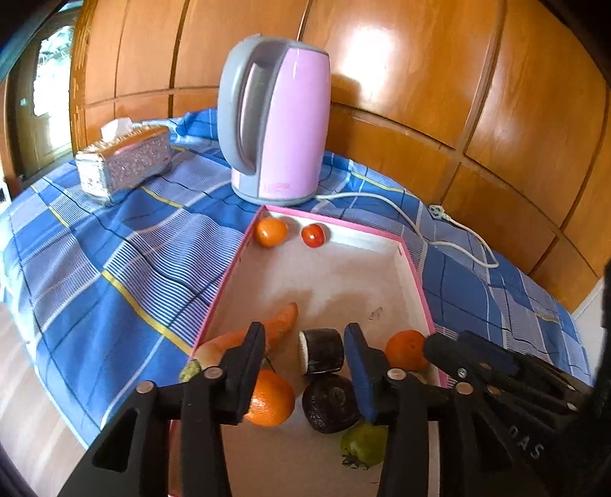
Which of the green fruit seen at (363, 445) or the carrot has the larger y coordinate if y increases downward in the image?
The green fruit.
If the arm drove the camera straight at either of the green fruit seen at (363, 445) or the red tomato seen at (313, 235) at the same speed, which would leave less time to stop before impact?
The green fruit.
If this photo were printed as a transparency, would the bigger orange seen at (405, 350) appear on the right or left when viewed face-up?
Right.
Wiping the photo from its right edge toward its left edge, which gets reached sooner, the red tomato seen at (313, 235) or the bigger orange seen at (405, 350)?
The bigger orange.
